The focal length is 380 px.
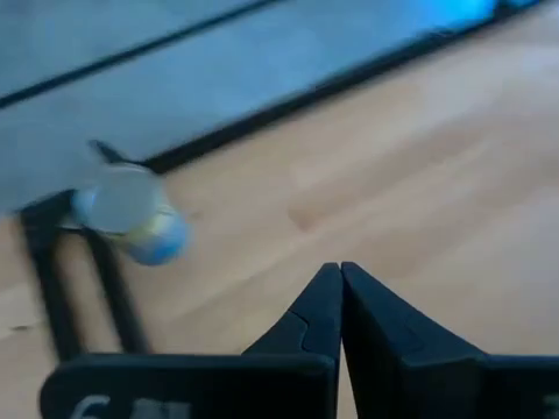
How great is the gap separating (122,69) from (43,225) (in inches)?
57.68

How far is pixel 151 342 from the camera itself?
1.235 feet

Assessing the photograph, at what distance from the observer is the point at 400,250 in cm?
40.7

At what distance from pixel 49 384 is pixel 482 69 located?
609mm

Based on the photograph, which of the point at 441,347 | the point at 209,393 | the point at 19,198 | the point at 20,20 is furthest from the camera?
the point at 20,20

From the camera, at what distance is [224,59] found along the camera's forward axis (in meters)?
1.668

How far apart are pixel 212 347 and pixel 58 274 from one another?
0.589 feet

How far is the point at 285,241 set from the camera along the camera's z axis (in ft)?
1.369

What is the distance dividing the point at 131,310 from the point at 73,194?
146 mm

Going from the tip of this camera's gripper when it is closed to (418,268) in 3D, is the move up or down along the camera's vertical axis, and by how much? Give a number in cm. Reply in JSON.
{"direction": "down", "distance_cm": 4.3}

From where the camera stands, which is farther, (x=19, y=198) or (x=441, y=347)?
(x=19, y=198)

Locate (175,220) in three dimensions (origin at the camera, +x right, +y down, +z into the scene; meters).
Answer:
(-0.099, 0.011, 0.368)

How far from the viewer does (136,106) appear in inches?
61.85

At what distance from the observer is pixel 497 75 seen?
51.1cm

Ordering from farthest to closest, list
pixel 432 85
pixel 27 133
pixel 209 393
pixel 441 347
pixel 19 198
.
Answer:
1. pixel 27 133
2. pixel 19 198
3. pixel 432 85
4. pixel 441 347
5. pixel 209 393

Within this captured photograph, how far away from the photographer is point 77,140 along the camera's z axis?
1.509 m

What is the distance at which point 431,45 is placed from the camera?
527mm

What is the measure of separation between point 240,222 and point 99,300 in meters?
0.165

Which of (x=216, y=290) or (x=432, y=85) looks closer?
(x=216, y=290)

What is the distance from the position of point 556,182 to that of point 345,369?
0.340 meters

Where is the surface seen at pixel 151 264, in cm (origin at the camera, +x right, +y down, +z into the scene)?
(-13.5, 5.9, 40.8)

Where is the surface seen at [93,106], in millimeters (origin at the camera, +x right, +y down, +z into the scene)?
(-757, -421, 1579)

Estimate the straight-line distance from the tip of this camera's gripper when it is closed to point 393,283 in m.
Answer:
0.308

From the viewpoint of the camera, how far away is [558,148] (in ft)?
1.494

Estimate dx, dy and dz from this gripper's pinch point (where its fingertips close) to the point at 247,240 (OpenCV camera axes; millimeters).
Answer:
(-51, 14, 311)

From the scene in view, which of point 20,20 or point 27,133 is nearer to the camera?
point 27,133

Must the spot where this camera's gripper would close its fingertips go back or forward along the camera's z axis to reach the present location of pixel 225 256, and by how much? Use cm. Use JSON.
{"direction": "forward", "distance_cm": 30.4}
